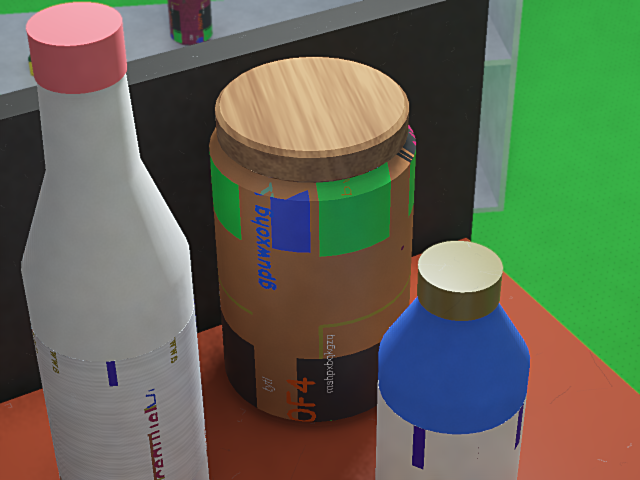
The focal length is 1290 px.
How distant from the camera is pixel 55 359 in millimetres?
460

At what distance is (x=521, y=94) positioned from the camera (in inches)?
86.81

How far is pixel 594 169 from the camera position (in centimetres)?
201.6

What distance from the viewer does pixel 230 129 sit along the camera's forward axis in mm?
517

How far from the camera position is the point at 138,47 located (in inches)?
71.34

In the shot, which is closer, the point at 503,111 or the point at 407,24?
the point at 407,24

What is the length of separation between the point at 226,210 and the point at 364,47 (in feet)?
0.412

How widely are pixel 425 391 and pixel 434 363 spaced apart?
0.43 inches

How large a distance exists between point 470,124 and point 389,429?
23.6 cm

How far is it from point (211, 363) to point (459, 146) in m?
0.176

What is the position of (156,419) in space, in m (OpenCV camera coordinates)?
(-0.060, 0.066, 0.476)

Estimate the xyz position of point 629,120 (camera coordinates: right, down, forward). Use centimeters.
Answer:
(51.1, -19.7, 213.3)

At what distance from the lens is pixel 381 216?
527 millimetres

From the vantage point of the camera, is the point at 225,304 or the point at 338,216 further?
the point at 225,304

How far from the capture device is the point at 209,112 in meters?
0.588

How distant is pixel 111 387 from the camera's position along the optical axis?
460 millimetres

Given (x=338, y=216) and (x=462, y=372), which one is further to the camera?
(x=338, y=216)
